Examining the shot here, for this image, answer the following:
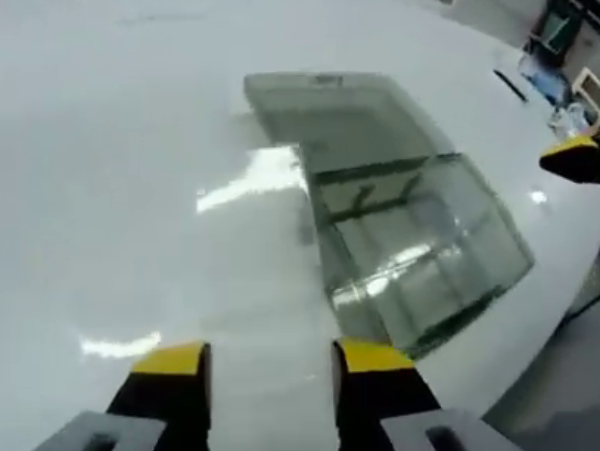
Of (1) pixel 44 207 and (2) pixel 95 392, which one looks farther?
(1) pixel 44 207

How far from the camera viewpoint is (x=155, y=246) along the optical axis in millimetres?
184

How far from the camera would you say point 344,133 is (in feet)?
0.802

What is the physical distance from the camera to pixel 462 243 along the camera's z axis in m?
0.254

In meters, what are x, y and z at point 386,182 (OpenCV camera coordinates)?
(0.066, -0.032, 0.228)

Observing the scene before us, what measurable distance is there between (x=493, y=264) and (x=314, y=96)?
0.720 ft

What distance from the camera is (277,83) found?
0.250 metres

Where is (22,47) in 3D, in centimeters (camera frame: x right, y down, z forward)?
(-40.0, -25.9, 26.4)

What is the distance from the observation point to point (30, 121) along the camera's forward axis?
0.205 m

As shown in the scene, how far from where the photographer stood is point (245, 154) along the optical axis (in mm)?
244

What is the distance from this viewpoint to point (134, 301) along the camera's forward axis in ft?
0.534

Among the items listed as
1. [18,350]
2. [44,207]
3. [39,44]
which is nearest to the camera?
[18,350]

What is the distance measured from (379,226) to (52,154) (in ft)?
0.906

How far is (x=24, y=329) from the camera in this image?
5.02 inches

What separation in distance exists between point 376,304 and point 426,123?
182 millimetres

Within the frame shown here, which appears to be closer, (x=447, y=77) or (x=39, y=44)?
(x=39, y=44)

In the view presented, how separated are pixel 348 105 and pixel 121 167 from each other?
0.206 metres

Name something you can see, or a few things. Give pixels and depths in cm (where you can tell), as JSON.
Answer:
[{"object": "white table", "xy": [46, 189], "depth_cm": 17.9}, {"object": "clear smoky plastic box", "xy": [414, 251]}]
